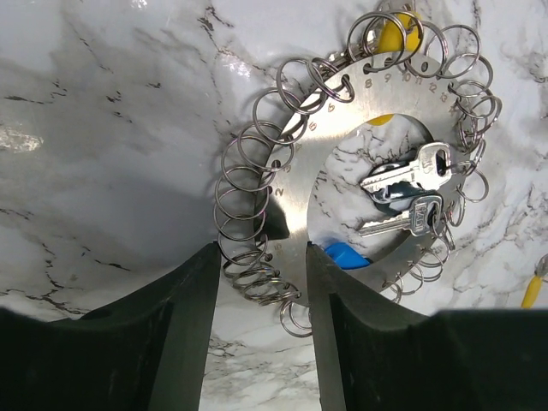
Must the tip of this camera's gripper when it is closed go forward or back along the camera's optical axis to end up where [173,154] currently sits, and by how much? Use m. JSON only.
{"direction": "back", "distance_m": 0.023}

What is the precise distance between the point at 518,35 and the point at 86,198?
0.755 feet

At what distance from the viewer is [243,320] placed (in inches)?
7.11

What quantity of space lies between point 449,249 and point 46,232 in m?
0.242

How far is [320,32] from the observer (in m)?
0.132

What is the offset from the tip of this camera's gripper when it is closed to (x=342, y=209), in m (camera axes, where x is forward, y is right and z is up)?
(0.029, 0.042, 0.019)

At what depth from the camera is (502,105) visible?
0.201m

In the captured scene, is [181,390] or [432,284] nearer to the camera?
[181,390]

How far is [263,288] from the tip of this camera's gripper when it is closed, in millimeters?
34

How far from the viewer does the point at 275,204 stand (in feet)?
0.491

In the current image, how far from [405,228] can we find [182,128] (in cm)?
13.7

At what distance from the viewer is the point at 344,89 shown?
14.0 centimetres

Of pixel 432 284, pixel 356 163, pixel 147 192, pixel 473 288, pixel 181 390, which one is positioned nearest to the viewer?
pixel 181 390

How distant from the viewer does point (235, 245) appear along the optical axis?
0.157 metres

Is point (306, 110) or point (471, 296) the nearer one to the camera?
point (306, 110)

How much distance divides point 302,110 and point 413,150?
0.080 meters

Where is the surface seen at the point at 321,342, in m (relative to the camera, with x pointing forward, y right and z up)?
(0.103, 0.014, -0.041)

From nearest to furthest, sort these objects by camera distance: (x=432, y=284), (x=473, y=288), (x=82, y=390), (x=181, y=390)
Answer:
1. (x=82, y=390)
2. (x=181, y=390)
3. (x=432, y=284)
4. (x=473, y=288)

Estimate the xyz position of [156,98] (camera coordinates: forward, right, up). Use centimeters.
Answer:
(11.6, -4.2, 3.9)

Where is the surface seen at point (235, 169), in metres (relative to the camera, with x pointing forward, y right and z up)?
(0.140, -0.017, 0.017)

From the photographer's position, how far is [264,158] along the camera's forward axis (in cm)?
14.3

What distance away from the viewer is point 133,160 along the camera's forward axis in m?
0.121

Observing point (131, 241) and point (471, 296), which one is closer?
point (131, 241)

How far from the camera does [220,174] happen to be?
0.139 meters

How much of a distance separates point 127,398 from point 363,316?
5.0 cm

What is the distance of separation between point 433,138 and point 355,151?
1.88 inches

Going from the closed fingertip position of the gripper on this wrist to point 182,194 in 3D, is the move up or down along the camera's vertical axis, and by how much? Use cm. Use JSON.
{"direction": "up", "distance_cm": 2.5}
